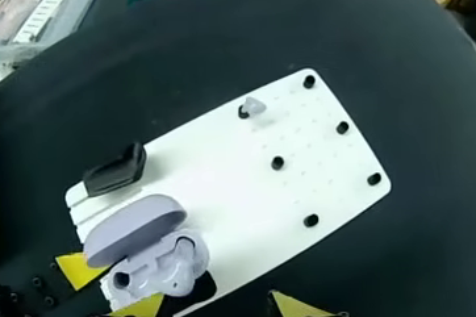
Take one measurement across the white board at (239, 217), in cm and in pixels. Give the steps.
Physical size ~ 15.8 cm
Edge pixels: (185, 124), (270, 270)
Size in the image = sqrt((270 - 185)**2 + (270 - 124)**2) = 169 px
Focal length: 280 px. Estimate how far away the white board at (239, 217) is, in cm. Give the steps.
Distance from the camera = focal length * physical size / size in the image = 280 * 15.8 / 169 = 26.2 cm
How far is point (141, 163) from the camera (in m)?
0.230
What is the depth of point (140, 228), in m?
0.103
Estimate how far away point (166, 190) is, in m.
0.252
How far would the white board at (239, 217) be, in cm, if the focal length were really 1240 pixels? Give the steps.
Distance from the camera = focal length * physical size / size in the image = 1240 * 15.8 / 169 = 115.9 cm
